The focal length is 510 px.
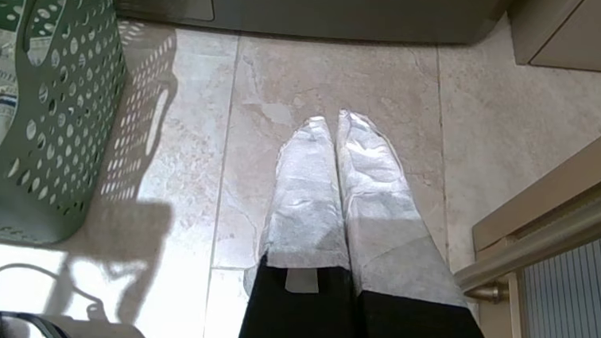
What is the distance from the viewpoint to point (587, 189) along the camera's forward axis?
47.4cm

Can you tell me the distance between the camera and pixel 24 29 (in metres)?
0.43

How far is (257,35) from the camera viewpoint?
0.83 metres

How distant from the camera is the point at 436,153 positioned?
2.565 ft

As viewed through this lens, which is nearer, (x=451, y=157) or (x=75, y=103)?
(x=75, y=103)

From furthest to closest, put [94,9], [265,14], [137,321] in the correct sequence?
1. [265,14]
2. [137,321]
3. [94,9]

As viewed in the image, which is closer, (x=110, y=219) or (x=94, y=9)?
(x=94, y=9)

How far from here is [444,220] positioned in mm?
746

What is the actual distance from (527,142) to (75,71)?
65.0cm

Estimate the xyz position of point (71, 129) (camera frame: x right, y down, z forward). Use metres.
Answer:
(-0.259, -0.046, 0.568)

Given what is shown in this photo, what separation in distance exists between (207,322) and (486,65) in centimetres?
59.0

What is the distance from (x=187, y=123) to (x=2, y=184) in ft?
1.14

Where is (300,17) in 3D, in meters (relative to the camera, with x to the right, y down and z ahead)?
(-0.001, -0.232, 0.771)

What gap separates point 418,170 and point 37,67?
0.53 m

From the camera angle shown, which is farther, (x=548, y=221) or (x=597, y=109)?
(x=597, y=109)

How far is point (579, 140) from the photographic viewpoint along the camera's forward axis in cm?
80.7

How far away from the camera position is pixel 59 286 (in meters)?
0.67

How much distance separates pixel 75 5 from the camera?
1.715 ft

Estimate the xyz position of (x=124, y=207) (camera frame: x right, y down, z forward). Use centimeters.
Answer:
(-24.9, 5.2, 71.7)

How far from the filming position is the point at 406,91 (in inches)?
32.14

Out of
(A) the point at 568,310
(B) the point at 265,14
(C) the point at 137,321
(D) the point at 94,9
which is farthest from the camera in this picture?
(B) the point at 265,14

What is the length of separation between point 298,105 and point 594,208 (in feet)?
1.64

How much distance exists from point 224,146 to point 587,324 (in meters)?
0.50
